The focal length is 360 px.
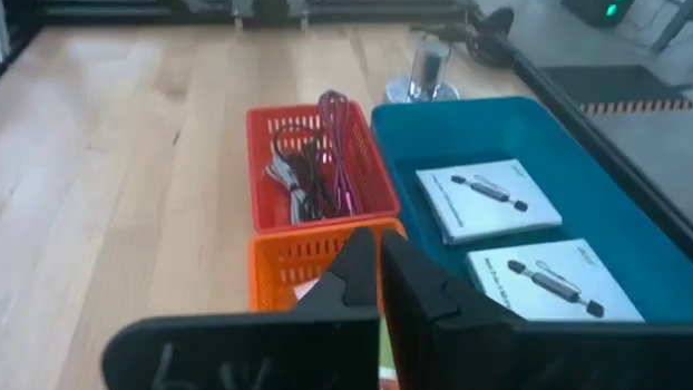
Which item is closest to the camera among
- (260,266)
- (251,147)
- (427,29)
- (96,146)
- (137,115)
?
(260,266)

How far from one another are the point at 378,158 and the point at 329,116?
78mm

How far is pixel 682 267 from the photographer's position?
26.2 cm

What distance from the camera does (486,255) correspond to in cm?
30.9

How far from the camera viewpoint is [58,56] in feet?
1.66

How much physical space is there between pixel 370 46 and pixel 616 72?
8.583 feet

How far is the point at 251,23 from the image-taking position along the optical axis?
596mm

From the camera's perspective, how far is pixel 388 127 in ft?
1.22

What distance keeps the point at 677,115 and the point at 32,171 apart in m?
2.96

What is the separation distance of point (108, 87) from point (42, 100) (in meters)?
0.07

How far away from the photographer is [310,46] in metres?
0.57

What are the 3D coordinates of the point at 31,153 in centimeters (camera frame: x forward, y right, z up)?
(37.8, -33.0, 4.4)

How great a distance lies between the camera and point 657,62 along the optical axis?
2537mm

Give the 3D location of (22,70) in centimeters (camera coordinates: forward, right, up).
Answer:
(47.6, -42.7, 16.4)

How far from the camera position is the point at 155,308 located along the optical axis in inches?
10.87

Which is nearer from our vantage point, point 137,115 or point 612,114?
point 137,115

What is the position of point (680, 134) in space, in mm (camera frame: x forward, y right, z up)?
(2016, 1892, 344)

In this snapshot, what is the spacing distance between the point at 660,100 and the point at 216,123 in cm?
278.8

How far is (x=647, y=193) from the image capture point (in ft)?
1.24

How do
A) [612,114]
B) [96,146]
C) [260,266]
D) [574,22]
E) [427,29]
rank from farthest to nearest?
[574,22], [612,114], [427,29], [96,146], [260,266]

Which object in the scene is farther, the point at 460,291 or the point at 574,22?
the point at 574,22

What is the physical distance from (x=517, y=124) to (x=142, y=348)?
43.4 centimetres

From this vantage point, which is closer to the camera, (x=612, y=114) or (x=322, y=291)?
(x=322, y=291)
